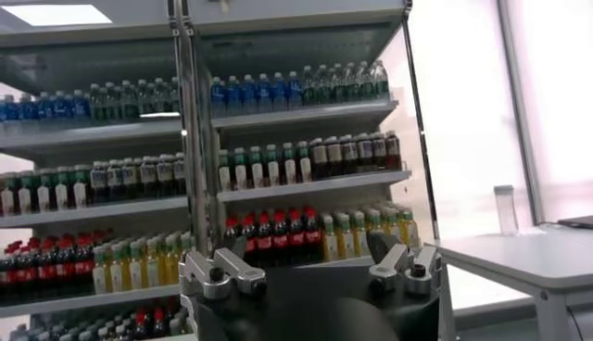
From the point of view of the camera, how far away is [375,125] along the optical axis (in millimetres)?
1761

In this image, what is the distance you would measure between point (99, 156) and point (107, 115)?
0.338 m

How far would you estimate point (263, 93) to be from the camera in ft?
4.684

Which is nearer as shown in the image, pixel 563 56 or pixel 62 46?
pixel 62 46

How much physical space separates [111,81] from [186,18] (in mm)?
709

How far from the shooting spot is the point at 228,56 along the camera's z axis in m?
1.582

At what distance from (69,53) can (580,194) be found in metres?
3.043

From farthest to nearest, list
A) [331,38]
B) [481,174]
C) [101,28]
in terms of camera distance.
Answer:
[481,174] > [331,38] > [101,28]

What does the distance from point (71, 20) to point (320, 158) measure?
1139mm

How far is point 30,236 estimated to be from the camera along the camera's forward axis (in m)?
1.678

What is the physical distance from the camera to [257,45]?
5.037 feet

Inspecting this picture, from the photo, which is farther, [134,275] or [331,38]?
[331,38]

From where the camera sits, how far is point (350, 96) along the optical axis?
147.2cm

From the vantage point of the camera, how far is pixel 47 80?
1575 millimetres

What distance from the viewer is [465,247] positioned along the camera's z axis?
104.4 centimetres

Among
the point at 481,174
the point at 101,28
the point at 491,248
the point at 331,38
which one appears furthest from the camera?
the point at 481,174

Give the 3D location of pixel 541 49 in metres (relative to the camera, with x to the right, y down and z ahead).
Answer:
(1.661, -0.854, 2.093)

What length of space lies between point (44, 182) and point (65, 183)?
90 mm

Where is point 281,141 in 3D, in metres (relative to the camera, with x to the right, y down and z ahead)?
(-0.103, -0.180, 1.697)

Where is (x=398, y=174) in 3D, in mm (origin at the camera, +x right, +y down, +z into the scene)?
(450, 3, 1396)

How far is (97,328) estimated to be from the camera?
1286 mm

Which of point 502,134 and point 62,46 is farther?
point 502,134

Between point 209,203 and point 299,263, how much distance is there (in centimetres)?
45.8
